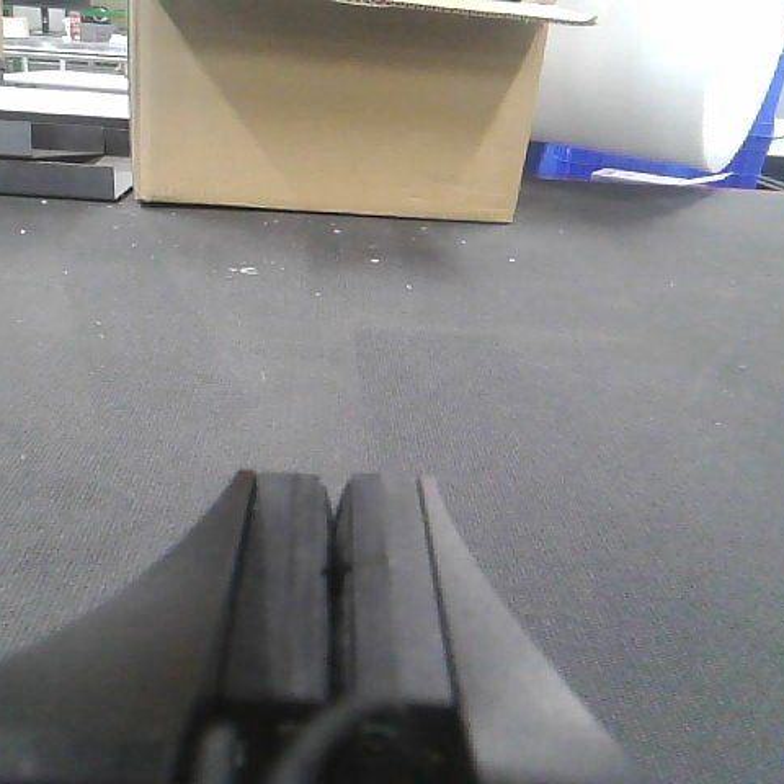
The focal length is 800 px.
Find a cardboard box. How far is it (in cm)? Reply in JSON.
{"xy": [288, 105], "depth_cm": 88.3}
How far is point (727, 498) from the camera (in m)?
0.409
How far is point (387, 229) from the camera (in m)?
0.895
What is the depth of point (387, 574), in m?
0.091
